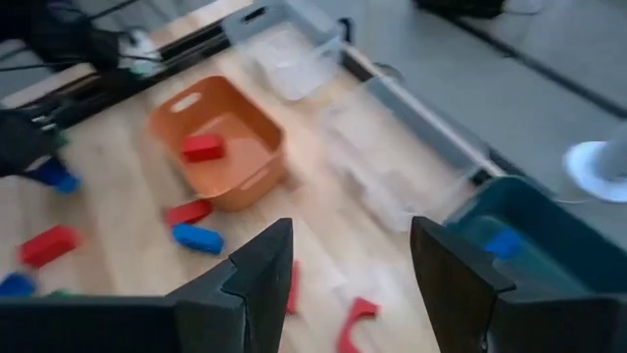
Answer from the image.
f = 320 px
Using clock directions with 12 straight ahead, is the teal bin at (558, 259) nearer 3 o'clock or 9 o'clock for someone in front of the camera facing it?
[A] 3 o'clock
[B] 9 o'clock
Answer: B
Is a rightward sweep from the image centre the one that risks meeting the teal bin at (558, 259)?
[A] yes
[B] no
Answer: A
